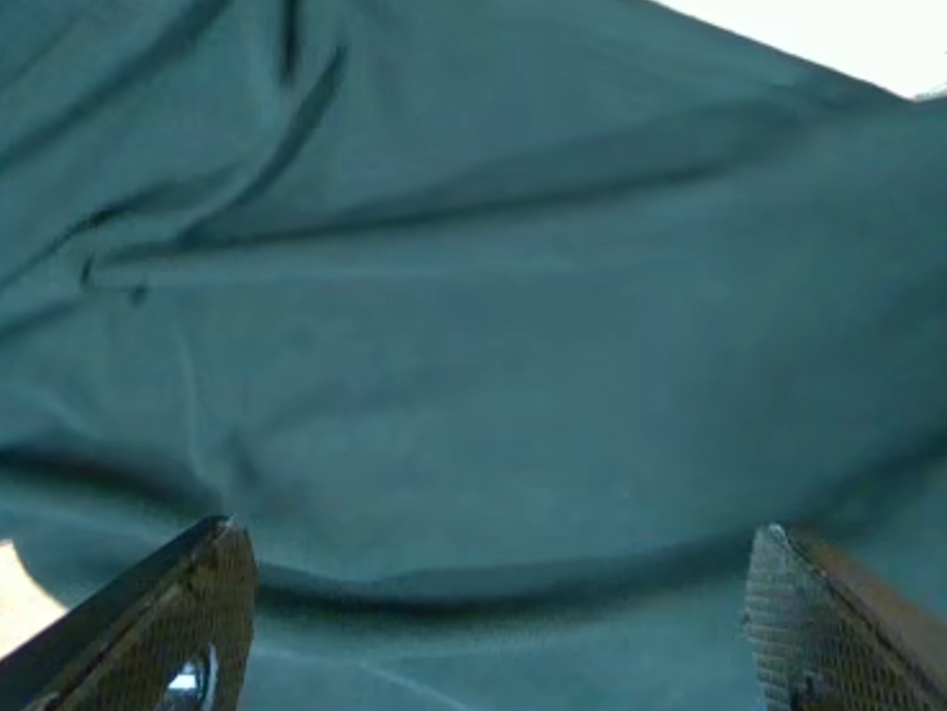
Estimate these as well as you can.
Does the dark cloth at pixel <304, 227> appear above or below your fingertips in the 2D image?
Above
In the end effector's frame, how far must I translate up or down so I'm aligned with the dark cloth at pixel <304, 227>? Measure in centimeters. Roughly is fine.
Down 5 cm
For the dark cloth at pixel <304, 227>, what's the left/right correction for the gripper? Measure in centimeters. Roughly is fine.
Left 7 cm
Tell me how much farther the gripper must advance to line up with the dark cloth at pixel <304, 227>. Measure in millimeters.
~219 mm
